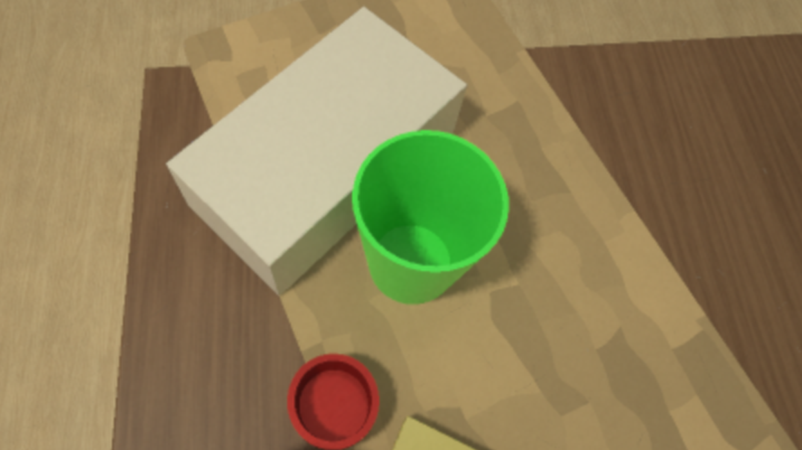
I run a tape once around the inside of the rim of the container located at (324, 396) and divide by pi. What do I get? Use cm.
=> 4.4 cm
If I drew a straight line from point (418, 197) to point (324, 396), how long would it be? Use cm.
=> 13.6 cm
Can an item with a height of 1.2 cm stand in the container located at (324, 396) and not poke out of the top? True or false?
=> true
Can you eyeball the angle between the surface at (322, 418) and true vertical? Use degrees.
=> 90°
